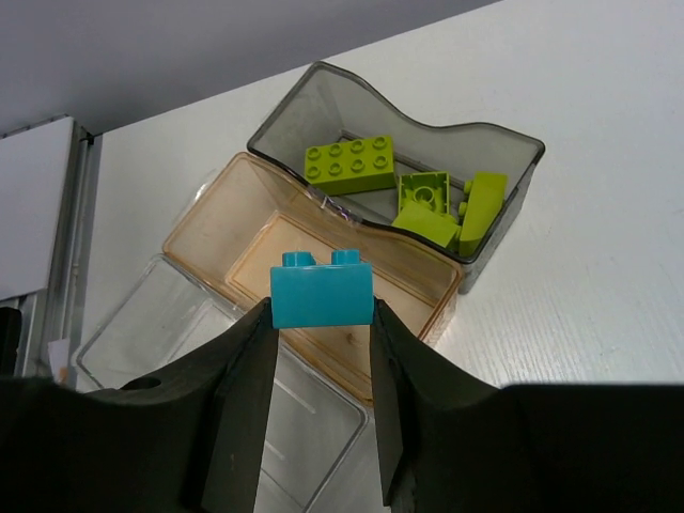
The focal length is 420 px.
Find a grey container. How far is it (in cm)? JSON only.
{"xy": [331, 106], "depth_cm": 30.5}
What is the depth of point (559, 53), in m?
0.312
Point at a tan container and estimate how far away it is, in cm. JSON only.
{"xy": [254, 214], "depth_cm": 29.8}
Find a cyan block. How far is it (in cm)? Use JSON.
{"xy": [312, 294], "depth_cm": 12.9}
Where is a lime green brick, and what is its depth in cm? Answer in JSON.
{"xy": [355, 166], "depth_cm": 28.9}
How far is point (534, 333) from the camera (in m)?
0.243
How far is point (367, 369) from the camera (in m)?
0.258
